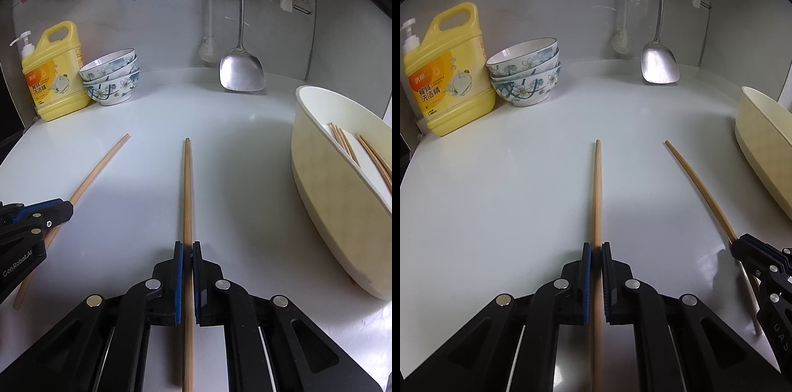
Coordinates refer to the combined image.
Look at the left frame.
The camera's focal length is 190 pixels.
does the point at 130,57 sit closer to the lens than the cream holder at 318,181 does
no
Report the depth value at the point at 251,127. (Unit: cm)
24 cm, roughly.
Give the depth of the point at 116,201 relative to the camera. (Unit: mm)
158 mm, roughly.
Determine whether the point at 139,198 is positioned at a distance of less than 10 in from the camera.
yes
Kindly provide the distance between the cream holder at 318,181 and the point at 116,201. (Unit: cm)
Around 17 cm.
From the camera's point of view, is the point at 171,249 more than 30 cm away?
no
